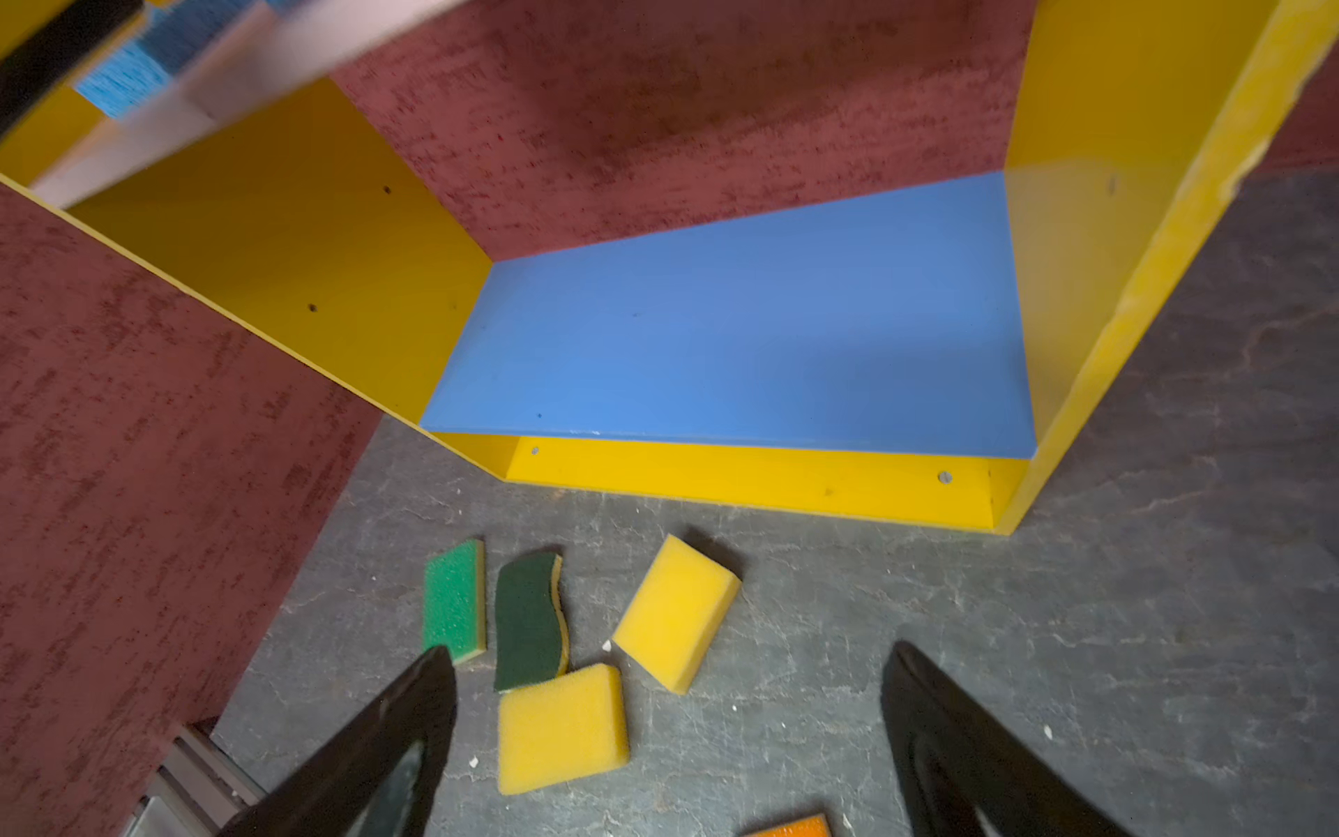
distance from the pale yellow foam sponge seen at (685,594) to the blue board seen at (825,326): 23 cm
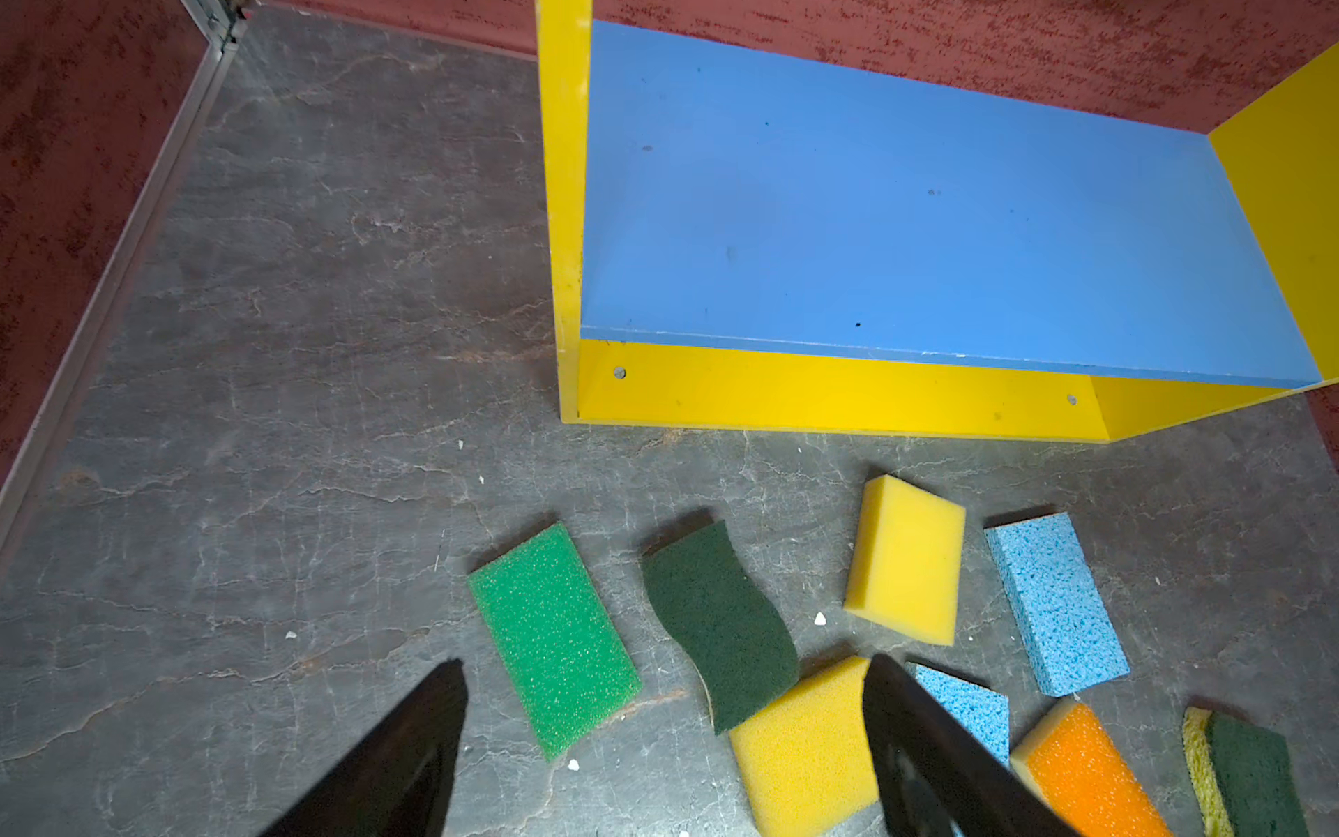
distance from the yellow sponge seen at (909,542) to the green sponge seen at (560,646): 26 cm
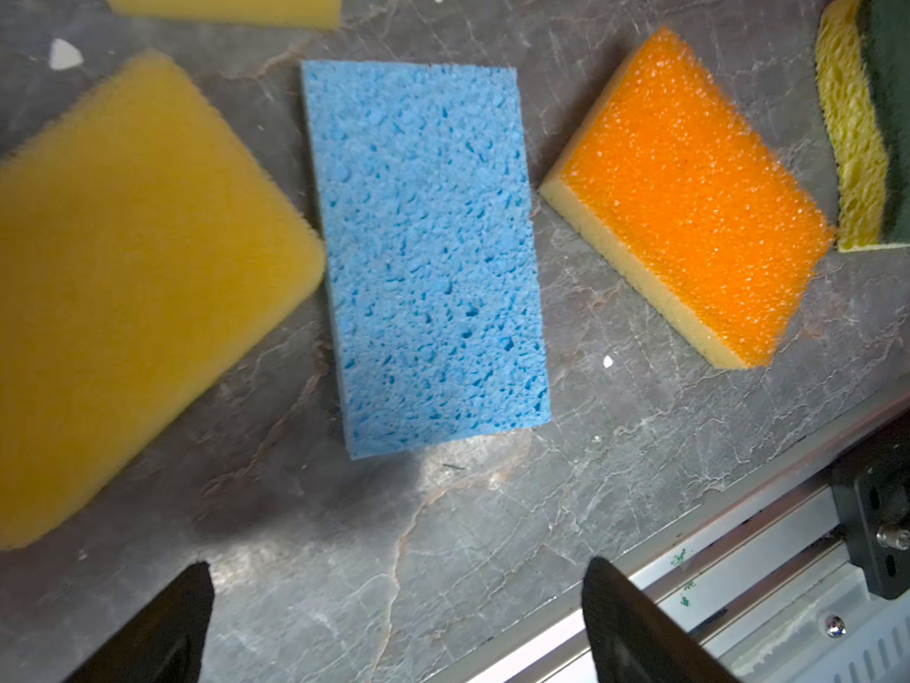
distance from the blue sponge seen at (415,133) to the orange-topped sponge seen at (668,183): 10 cm
